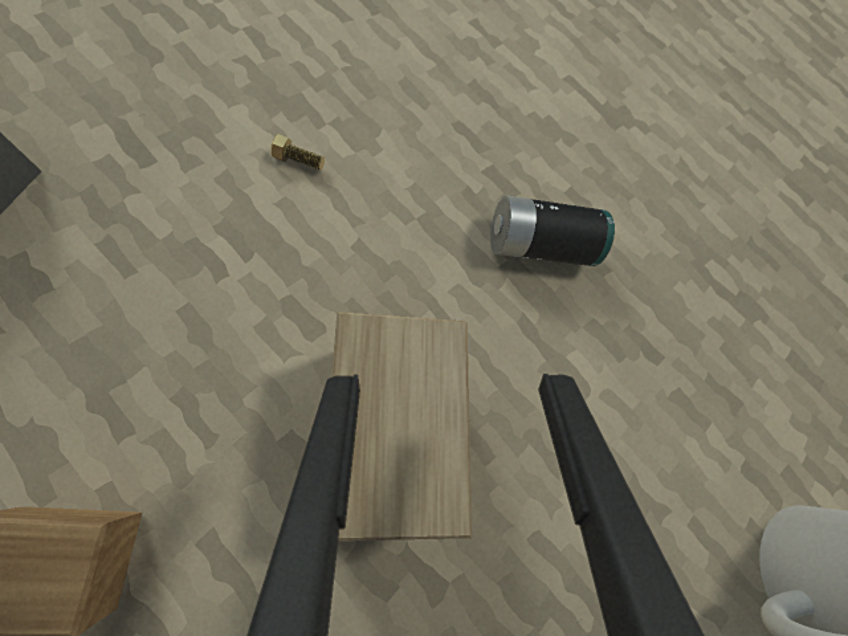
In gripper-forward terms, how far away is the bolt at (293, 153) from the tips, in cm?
17.0
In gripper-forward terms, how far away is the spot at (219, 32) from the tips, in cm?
25.0
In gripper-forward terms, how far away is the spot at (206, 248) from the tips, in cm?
12.0
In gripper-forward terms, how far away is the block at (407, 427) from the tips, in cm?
1.4
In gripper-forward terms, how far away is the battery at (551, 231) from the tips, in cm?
12.8
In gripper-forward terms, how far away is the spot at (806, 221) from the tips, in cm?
20.0
